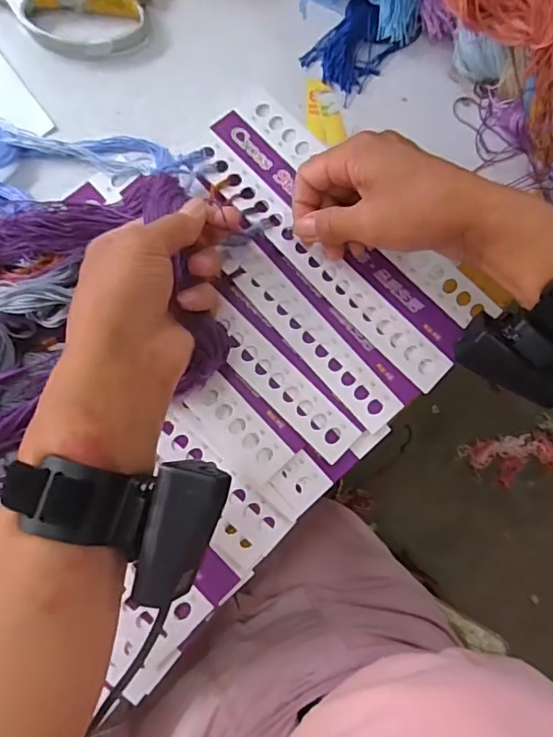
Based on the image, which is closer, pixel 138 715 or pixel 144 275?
pixel 144 275

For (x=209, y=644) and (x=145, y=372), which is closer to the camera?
(x=145, y=372)

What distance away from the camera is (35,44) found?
399 millimetres

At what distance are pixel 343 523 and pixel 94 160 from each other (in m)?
0.35

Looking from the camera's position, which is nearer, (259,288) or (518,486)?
(259,288)

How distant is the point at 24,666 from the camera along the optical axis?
0.23 m

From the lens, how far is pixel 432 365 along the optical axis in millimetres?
357

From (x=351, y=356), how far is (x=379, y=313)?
3.7 centimetres

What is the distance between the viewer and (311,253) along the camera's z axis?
37.0cm

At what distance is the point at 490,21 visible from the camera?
32.3 cm

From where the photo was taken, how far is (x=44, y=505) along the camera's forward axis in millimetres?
244

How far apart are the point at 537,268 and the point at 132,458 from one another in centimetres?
23.8

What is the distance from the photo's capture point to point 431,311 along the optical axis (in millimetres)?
365

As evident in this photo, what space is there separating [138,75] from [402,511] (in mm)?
819

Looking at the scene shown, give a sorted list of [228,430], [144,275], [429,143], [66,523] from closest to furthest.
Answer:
[66,523] → [144,275] → [228,430] → [429,143]

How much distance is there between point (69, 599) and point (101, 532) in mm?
31

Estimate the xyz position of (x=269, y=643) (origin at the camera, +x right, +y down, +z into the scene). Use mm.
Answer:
(-3, 202, 375)

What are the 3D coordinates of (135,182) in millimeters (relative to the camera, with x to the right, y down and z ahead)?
(-98, -131, 385)

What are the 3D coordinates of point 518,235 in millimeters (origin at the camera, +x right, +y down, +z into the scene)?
(131, -71, 271)

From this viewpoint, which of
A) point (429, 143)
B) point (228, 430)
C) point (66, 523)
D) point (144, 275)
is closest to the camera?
point (66, 523)

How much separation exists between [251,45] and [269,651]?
448 millimetres

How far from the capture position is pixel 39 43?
15.71 inches

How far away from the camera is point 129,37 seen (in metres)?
0.40
